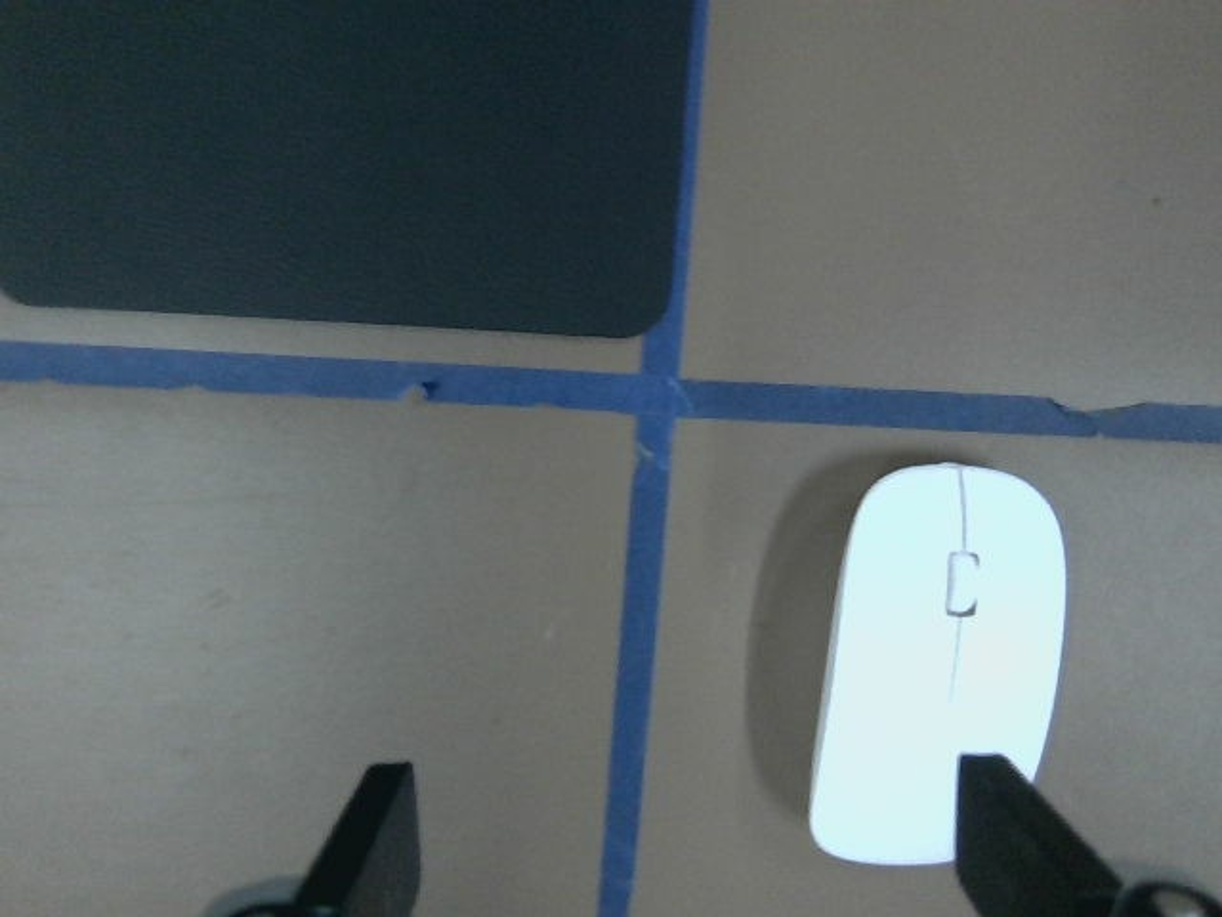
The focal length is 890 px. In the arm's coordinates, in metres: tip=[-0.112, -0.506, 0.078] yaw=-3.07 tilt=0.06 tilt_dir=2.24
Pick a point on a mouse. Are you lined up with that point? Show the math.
Mouse: pixel (948, 619)
Going straight down, the gripper lands at: (649, 624)
Gap right in the picture ≈ 0.073 m
Gap up in the picture ≈ 0.007 m
Picture right, in the arm's axes = (cos(yaw), sin(yaw)) = (cos(-3.07), sin(-3.07)) = (-0.997, -0.072)
Picture up, in the arm's axes = (-sin(yaw), cos(yaw)) = (0.072, -0.997)
Move = gap right · picture right + gap up · picture up = 0.073 · (-0.997, -0.072) + 0.007 · (0.072, -0.997) = (-0.072, -0.012) m
Goal = tip + move = (-0.112, -0.506) + (-0.072, -0.012) = (-0.184, -0.518) m
Length of the move = √((-0.072)² + (-0.012)²) = 0.073 m
Lined up (within 0.02 m)? 0.073 ≥ 0.02, so no
